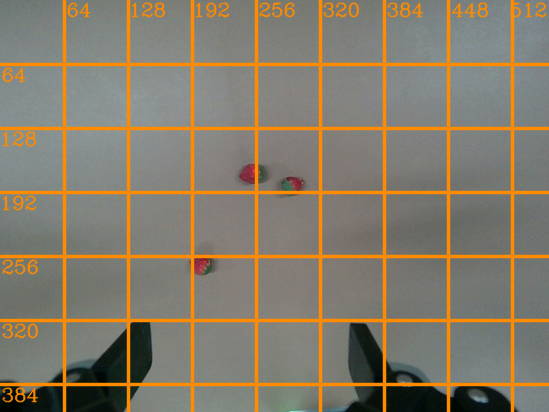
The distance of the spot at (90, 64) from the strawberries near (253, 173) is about 0.306 m.
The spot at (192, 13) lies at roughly 0.503 m from the camera.
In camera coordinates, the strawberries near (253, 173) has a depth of 0.531 m.
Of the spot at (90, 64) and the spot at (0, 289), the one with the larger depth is the spot at (0, 289).
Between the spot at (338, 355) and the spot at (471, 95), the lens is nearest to the spot at (471, 95).
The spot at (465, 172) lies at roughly 0.554 m from the camera.
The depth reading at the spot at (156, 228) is 0.583 m.
